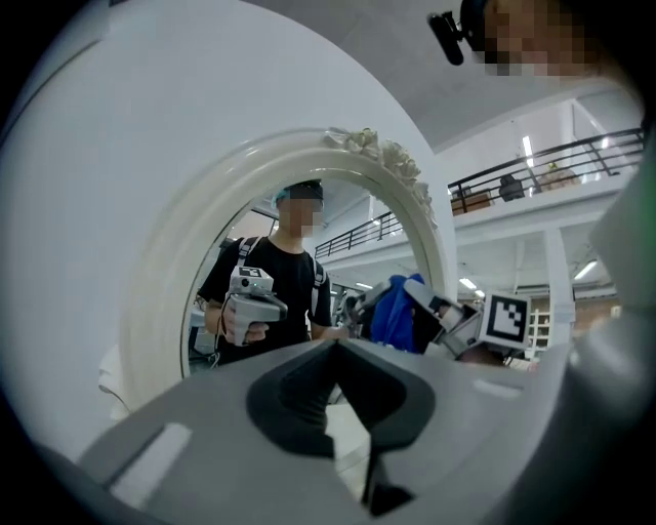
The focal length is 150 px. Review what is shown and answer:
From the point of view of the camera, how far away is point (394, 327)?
229 millimetres

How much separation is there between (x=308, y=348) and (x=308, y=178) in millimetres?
213

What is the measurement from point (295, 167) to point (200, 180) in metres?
0.104

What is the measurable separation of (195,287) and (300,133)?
210 millimetres

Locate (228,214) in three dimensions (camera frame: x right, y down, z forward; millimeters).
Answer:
(-99, -47, 130)

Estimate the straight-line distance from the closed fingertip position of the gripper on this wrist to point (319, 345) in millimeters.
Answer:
21

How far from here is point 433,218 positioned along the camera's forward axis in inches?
11.91

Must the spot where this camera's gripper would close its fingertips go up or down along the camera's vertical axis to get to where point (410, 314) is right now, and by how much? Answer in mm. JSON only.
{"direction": "down", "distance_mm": 31}

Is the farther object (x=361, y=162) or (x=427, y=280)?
(x=427, y=280)

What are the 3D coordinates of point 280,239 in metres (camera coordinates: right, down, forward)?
(-0.206, -0.096, 0.605)

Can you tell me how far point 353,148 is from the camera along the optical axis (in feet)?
0.648

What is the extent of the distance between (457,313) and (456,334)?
0.028m

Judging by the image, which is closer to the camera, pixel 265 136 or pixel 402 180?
pixel 265 136

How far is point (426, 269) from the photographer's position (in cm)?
34.1

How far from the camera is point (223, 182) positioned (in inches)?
4.41

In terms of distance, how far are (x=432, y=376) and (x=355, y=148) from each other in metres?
0.267

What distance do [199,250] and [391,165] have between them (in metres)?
0.306

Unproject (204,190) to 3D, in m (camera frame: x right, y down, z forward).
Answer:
(-0.107, -0.062, 0.103)

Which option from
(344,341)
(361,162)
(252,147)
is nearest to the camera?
(344,341)

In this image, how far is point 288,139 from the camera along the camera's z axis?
0.148 metres

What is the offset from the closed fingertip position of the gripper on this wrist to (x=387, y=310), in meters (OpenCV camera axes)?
(0.090, 0.028, 0.143)

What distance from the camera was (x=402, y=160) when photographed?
0.241 metres

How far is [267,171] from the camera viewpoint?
5.41 inches

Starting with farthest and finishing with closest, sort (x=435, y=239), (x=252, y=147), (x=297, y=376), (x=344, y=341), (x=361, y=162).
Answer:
(x=435, y=239)
(x=361, y=162)
(x=252, y=147)
(x=344, y=341)
(x=297, y=376)

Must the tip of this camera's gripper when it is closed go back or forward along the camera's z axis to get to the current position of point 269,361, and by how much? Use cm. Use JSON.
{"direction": "back", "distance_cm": 3.9}

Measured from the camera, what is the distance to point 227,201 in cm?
11.8

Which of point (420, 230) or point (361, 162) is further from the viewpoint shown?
point (420, 230)
